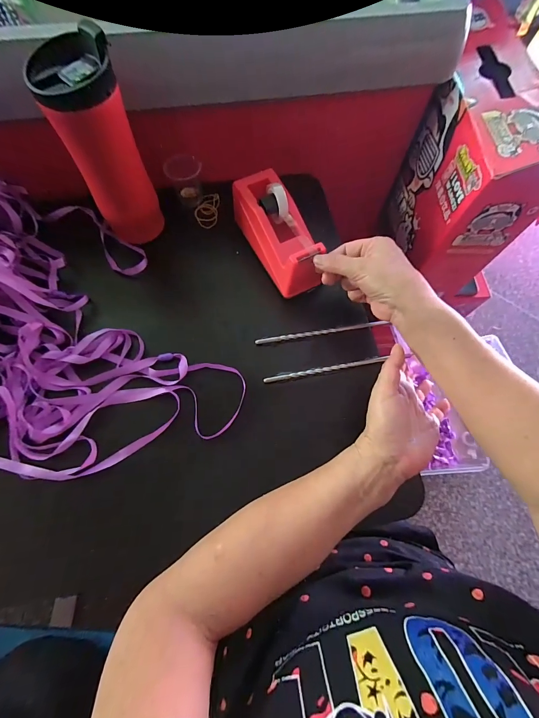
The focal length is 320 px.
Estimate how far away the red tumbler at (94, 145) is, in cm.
35.9
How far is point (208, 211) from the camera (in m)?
0.463
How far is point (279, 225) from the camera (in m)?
0.363
